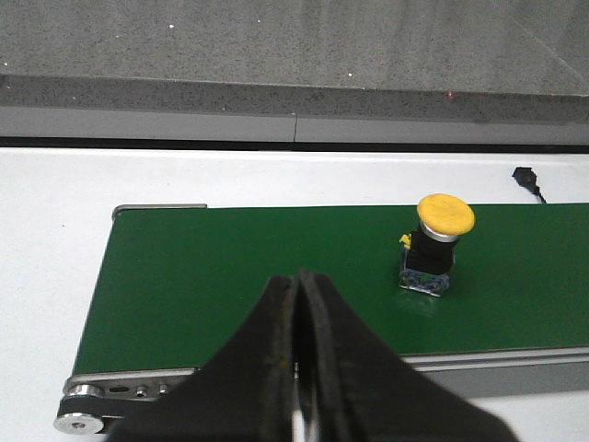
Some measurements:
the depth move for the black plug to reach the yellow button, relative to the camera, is closer
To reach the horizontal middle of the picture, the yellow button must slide left.
